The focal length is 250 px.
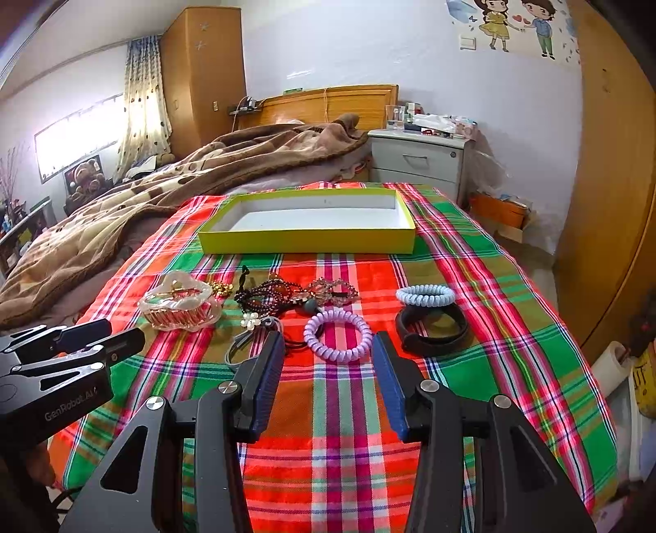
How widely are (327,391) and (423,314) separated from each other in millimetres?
113

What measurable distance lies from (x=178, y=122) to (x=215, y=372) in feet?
8.428

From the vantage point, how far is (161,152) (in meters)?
1.990

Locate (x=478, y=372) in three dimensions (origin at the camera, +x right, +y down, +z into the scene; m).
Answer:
(0.116, 0.074, 0.157)

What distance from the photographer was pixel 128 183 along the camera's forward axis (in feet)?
3.755

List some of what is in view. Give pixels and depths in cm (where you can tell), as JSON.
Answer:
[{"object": "empty yellow box", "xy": [307, 242], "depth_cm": 29.9}, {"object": "purple coil tie", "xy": [338, 334]}]

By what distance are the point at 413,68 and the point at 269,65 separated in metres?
1.235

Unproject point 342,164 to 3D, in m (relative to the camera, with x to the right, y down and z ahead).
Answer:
(0.064, -0.439, 0.929)

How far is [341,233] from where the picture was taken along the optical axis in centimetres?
28.8

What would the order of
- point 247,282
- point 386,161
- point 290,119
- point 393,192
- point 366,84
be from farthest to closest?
point 290,119 → point 366,84 → point 386,161 → point 393,192 → point 247,282

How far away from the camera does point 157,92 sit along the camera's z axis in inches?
63.17

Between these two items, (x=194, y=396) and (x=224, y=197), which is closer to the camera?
(x=194, y=396)

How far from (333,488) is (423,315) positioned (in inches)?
6.36

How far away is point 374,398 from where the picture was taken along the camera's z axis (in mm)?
155

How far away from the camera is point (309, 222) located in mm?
373

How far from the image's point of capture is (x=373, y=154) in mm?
977

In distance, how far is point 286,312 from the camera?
230mm

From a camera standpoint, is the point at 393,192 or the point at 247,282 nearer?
the point at 247,282
